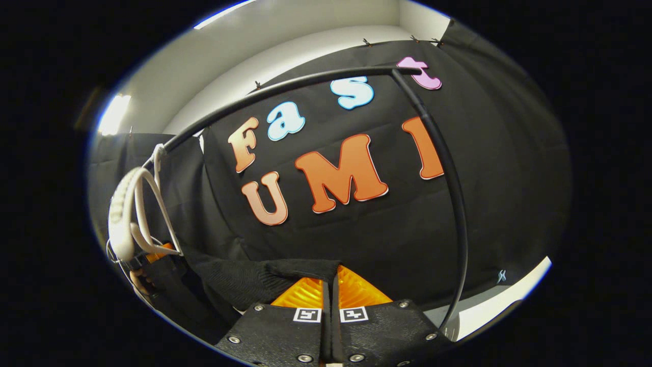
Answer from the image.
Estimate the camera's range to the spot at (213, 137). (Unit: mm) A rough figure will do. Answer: 1089 mm
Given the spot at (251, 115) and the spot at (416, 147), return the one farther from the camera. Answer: The spot at (251, 115)
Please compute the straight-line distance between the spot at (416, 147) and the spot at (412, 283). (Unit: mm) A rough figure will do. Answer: 842 mm
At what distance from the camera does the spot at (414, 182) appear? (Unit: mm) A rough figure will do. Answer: 649 mm
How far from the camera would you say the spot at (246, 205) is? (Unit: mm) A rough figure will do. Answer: 972 mm
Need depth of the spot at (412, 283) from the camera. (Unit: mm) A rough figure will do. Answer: 687 mm
